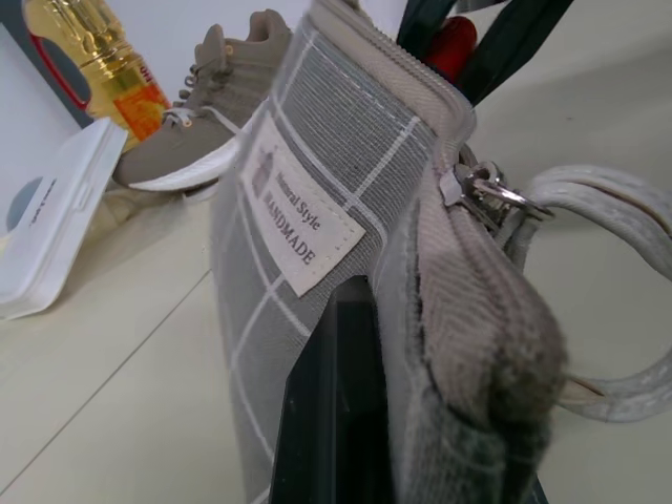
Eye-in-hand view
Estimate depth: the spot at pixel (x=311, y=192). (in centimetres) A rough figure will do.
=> 12 centimetres
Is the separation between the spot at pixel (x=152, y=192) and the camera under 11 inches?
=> no
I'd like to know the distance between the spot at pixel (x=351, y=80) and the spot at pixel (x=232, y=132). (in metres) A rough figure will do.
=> 0.32 metres
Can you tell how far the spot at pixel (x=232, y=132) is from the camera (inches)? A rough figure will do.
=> 16 inches
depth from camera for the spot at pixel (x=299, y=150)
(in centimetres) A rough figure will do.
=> 12 centimetres
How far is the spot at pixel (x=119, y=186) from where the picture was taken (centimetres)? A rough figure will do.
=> 40 centimetres
